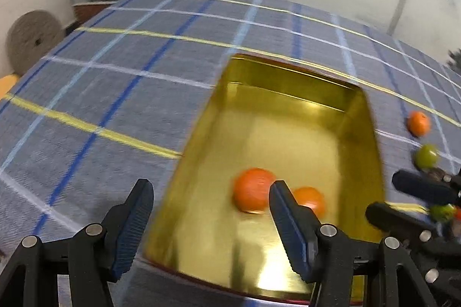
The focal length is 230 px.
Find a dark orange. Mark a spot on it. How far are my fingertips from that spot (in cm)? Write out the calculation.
Where the fingertips would meet: pixel (209, 183), depth: about 13.1 cm
Dark orange: pixel (252, 185), depth: about 17.7 cm
Forward = object depth - fingertip depth = 17.7 - 13.1 = 4.6 cm
Right of the fingertips: about 3.4 cm
Down from the fingertips: about 1.5 cm
Distance = sqrt(forward^2 + right^2 + down^2) = sqrt(4.6^2 + 3.4^2 + 1.5^2) = 5.9 cm
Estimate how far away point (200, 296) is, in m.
0.144
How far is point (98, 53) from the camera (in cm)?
35.0
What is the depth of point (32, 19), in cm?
103.8
